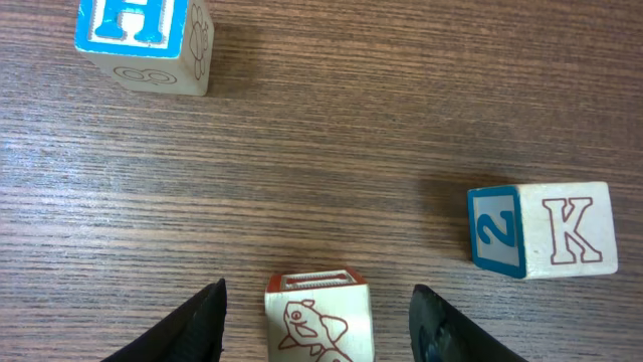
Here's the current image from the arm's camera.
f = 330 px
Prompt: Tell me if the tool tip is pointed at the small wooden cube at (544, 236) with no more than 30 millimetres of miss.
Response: No

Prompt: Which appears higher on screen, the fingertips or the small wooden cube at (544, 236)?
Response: The small wooden cube at (544, 236)

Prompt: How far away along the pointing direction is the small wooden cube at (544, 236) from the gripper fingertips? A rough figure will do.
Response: 11 millimetres

